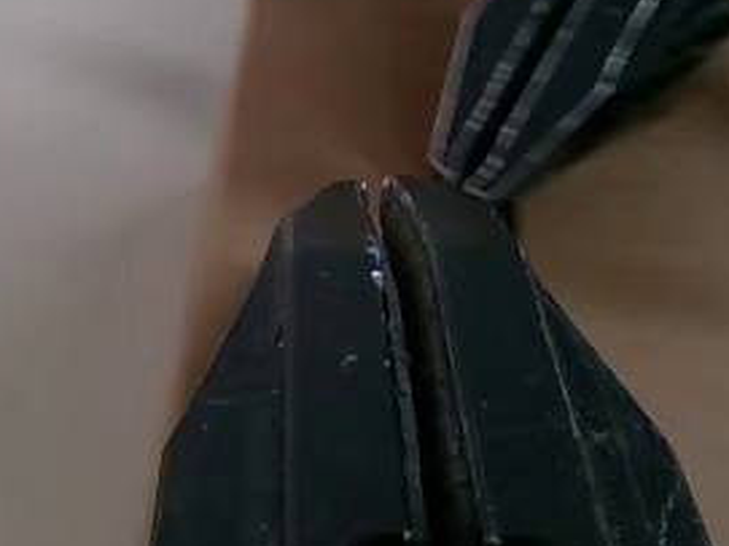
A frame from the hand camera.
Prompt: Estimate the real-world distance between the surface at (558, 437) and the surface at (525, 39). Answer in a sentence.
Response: The segment joining the surface at (558, 437) and the surface at (525, 39) has a length of 5.6cm.

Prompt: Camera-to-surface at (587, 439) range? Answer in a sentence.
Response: In camera coordinates, the surface at (587, 439) has a depth of 6.5cm.

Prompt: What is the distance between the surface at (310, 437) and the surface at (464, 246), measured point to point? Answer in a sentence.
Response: As the crow flies, the surface at (310, 437) to the surface at (464, 246) is 2.0cm.

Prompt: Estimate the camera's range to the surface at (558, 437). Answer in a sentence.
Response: The surface at (558, 437) sits 6.4cm from the camera.

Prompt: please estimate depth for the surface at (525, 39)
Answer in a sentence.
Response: The surface at (525, 39) sits 10.9cm from the camera.

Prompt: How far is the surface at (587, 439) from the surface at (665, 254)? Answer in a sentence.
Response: In the real scene, the surface at (587, 439) and the surface at (665, 254) are separated by 5.4cm, point to point.

